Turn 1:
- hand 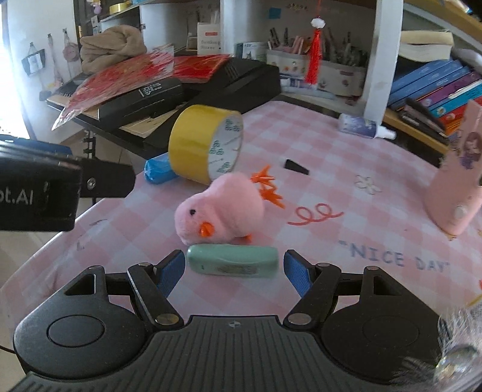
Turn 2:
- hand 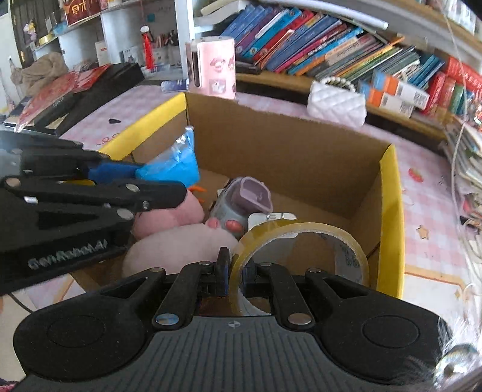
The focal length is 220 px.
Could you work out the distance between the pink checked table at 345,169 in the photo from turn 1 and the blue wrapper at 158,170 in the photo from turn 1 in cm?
23.8
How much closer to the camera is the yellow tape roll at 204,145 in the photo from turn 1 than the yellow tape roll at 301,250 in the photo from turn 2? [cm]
4.1
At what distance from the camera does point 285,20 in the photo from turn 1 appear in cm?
55.2
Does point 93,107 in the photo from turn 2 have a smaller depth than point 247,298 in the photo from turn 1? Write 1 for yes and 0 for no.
0
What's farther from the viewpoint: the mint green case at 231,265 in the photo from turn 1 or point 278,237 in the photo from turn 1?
point 278,237 in the photo from turn 1
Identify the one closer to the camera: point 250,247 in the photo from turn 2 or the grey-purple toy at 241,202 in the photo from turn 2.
point 250,247 in the photo from turn 2
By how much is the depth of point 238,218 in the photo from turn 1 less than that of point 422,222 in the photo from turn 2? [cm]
7.7
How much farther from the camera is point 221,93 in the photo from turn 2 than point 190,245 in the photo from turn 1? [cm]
17.9
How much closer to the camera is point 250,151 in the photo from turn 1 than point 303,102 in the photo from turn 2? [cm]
18.6
